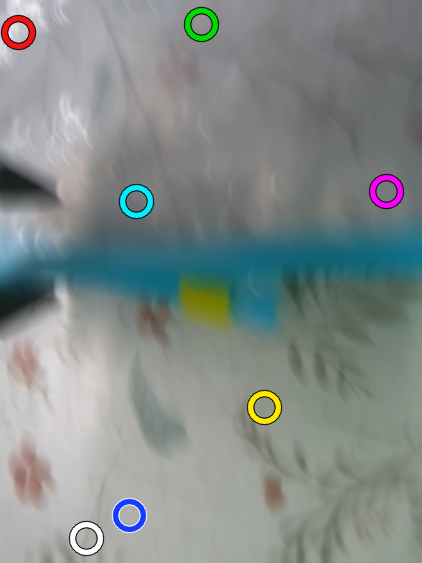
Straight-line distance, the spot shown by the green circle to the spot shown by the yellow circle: 12.5 cm.
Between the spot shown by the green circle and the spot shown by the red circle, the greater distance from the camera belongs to the spot shown by the red circle.
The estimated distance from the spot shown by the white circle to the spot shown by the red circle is 18.8 cm.
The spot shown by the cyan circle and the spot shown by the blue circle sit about 9.9 cm from each other.
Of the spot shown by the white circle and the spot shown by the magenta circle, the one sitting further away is the spot shown by the white circle.
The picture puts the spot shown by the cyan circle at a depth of 10.1 cm.
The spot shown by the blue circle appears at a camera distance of 10.3 cm.
